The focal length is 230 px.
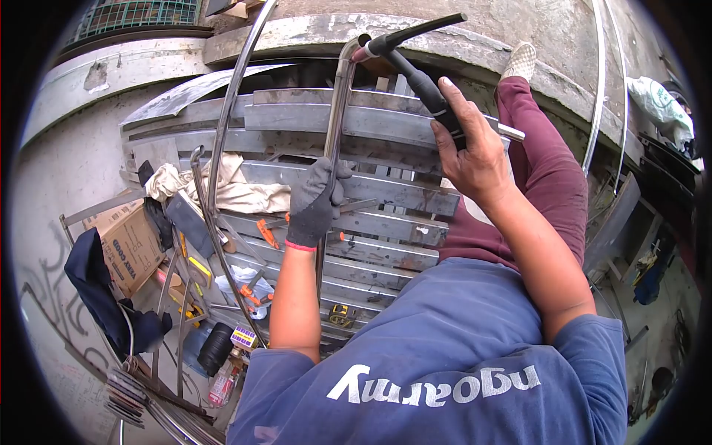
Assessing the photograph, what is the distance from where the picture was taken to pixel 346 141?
1.281 feet

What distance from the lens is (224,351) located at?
0.849 meters

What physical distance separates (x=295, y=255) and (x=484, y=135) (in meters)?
0.330

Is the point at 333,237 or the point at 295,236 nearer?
the point at 295,236

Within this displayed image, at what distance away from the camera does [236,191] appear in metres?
0.471

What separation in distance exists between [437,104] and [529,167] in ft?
1.463

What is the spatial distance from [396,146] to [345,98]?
0.131 m

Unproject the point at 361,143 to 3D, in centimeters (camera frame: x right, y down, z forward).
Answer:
(0.0, -15.0, 38.6)

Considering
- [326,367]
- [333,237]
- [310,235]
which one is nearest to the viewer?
[326,367]

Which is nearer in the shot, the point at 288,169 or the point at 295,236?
the point at 295,236

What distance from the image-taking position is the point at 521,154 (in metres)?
0.518

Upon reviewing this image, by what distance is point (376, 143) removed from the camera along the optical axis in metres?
0.381

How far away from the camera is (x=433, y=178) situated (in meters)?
0.423

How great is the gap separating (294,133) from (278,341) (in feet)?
1.280

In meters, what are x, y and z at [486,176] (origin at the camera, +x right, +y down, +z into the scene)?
(0.149, -0.061, 0.239)

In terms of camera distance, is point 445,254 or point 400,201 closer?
point 400,201

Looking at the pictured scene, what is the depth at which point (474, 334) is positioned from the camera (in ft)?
0.834

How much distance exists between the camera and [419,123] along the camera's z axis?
1.000ft

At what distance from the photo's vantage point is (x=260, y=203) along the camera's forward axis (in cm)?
47.5

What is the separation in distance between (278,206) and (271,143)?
5.53 inches

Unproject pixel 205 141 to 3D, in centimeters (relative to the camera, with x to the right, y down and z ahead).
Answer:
(-37.7, -20.9, 42.8)

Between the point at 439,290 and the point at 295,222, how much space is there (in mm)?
254

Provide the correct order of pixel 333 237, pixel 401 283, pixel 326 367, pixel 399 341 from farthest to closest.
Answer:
pixel 401 283 → pixel 333 237 → pixel 399 341 → pixel 326 367
